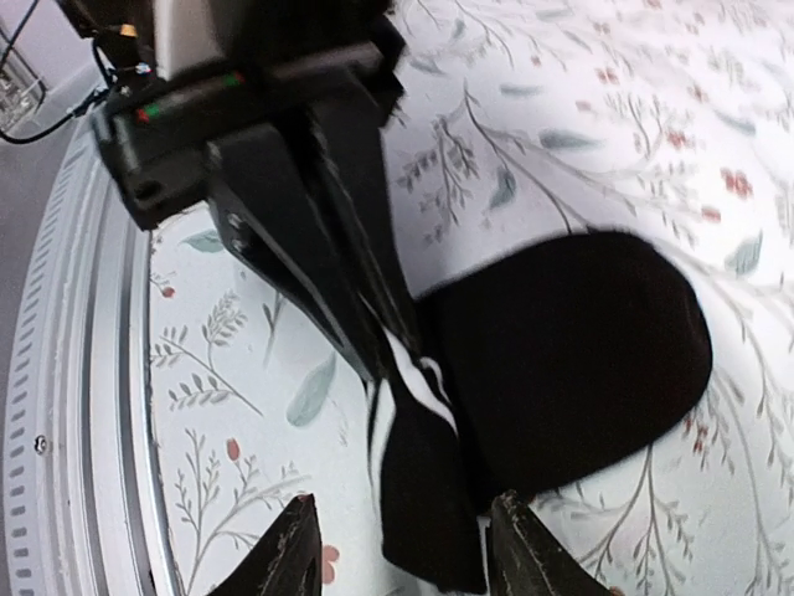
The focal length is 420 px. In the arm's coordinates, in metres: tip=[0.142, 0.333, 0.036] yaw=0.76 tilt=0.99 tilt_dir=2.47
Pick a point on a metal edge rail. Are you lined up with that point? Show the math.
Metal edge rail: at (83, 508)
Where the gripper would land, going straight down: (406, 511)
Gap right in the image ≈ -0.151 m
Gap up in the image ≈ -0.014 m
Image right, in the arm's axes = (cos(yaw), sin(yaw)) = (cos(0.76), sin(0.76)) = (0.725, 0.689)
Image up, in the arm's axes = (-sin(yaw), cos(yaw)) = (-0.689, 0.725)
Move = gap right × image right + gap up × image up = -0.151 × (0.725, 0.689) + (-0.014) × (-0.689, 0.725) = (-0.100, -0.114) m
Goal = tip + move = (0.142, 0.333) + (-0.100, -0.114) = (0.042, 0.219) m
Distance to move = √((-0.100)² + (-0.114)²) = 0.152 m
Lined up (within 0.02 m)? 0.152 ≥ 0.02, so no
